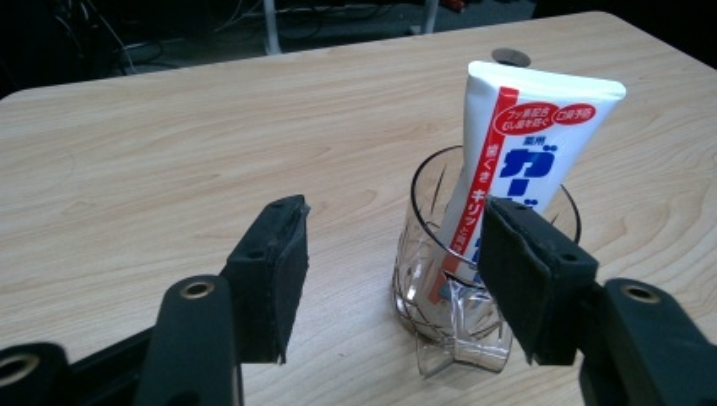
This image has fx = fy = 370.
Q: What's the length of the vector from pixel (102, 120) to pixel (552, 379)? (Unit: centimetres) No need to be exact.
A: 41 centimeters
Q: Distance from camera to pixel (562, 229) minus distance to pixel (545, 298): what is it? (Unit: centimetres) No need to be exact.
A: 10 centimeters
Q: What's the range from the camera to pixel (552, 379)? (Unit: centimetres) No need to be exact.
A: 22 centimeters
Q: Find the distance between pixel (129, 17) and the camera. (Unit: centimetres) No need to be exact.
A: 158 centimeters
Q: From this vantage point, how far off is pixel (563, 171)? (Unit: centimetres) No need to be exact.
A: 15 centimeters
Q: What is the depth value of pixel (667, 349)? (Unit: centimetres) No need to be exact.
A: 5 centimeters
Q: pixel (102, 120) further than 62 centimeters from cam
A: no
